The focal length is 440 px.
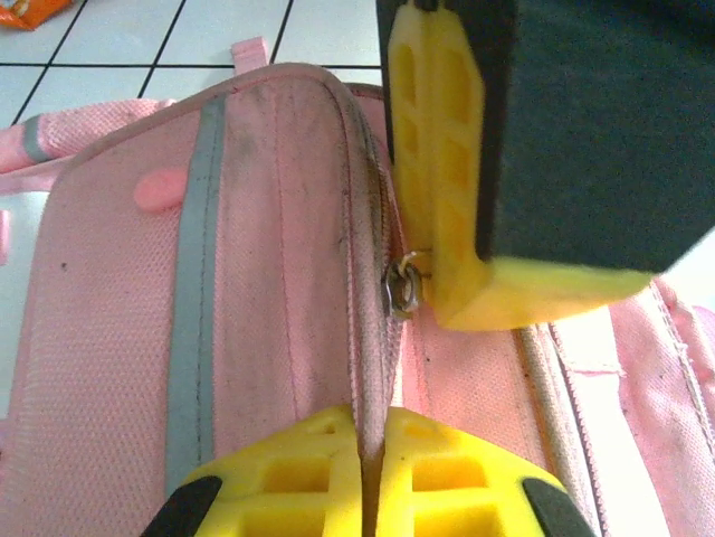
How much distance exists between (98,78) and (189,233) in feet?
1.046

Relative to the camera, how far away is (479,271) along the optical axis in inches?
2.86

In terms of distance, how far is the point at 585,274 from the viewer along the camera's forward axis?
0.071 metres

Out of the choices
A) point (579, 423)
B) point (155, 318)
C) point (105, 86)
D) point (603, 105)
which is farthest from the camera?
point (105, 86)

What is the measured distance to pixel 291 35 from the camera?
0.349 meters

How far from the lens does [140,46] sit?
36.7cm

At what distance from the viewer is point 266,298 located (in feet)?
0.368

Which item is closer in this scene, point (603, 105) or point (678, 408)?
point (603, 105)

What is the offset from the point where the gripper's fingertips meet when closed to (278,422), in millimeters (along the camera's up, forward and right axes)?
(0, 6, -19)

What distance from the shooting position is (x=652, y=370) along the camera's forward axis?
133 mm

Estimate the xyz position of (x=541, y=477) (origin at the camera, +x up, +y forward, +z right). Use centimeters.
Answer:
(-3.0, 6.5, 2.7)

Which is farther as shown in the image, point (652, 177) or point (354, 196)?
point (354, 196)

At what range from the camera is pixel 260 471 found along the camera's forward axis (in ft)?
0.219

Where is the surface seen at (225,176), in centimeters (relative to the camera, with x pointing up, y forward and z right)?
(2.8, 12.8, -3.8)

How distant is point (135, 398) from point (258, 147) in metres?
0.076

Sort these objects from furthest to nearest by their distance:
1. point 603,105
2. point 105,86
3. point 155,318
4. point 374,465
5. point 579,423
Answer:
point 105,86
point 155,318
point 579,423
point 374,465
point 603,105

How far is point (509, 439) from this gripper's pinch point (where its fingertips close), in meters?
0.034

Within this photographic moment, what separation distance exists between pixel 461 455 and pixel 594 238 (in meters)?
0.040

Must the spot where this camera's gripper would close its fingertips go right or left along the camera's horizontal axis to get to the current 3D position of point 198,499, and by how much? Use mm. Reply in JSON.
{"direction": "left", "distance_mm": 22}

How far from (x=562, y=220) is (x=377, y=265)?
4.0cm

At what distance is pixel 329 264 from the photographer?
10.5 cm

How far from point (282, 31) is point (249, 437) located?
0.342 m

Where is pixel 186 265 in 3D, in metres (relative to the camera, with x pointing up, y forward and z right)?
(0.001, 0.122, -0.047)

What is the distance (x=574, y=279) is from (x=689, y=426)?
9.0 centimetres

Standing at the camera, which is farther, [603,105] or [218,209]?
[218,209]

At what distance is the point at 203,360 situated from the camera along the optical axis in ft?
0.367

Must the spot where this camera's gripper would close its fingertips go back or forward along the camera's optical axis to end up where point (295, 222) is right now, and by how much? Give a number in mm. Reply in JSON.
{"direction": "forward", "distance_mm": 21}
